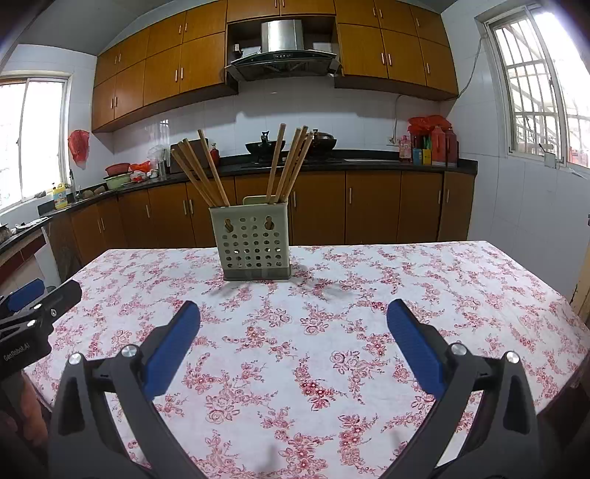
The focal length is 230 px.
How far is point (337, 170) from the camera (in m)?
1.423
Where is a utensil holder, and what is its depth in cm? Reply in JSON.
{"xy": [250, 231], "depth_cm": 37.0}
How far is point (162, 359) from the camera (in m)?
0.068
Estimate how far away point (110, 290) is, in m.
0.354
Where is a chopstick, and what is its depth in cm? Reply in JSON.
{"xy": [220, 186], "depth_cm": 33.1}
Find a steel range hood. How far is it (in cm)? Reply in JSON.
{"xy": [283, 55], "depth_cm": 122.4}
